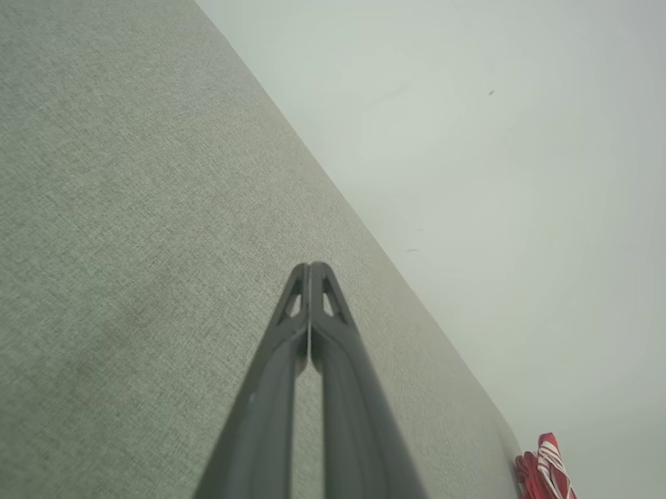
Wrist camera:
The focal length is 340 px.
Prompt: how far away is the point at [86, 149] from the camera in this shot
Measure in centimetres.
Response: 16.4

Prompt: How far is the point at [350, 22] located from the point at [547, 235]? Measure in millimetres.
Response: 505

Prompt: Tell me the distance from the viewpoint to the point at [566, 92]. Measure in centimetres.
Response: 53.4

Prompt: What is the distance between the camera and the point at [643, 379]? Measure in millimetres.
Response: 774

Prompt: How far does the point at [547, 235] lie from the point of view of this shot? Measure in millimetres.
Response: 646

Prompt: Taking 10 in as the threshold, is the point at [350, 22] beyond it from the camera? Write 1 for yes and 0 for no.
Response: 1

